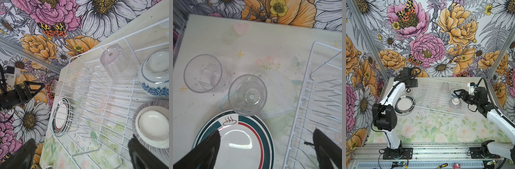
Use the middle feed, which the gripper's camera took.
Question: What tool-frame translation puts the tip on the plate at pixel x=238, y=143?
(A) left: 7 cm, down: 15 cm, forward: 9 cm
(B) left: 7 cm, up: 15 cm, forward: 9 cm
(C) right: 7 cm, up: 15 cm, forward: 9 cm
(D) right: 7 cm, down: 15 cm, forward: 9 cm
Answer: A

